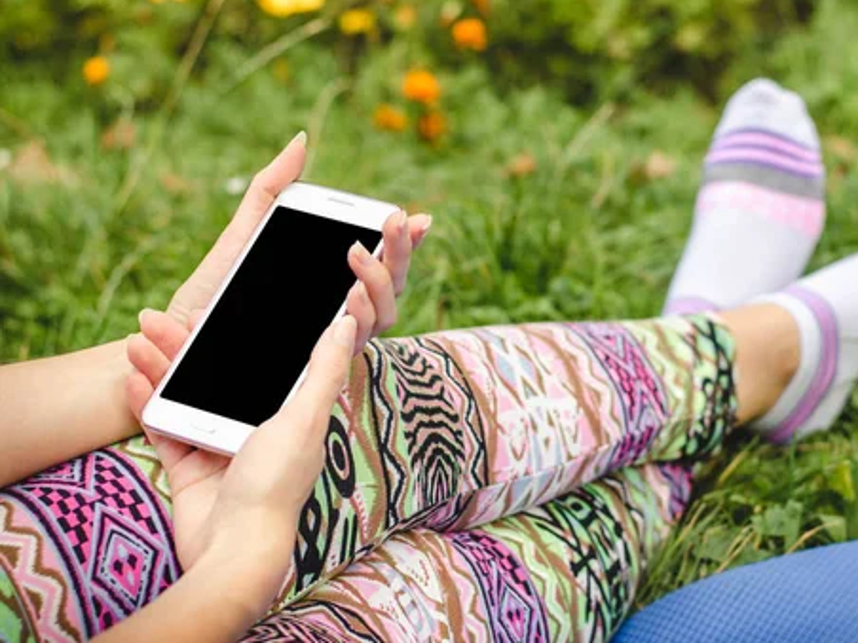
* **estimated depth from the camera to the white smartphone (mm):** 786
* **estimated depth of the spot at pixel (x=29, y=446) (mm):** 756
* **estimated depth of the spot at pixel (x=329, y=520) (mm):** 758
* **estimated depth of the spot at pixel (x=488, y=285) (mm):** 1095
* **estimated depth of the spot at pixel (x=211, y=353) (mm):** 781
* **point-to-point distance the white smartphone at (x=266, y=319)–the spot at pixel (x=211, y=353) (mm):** 28
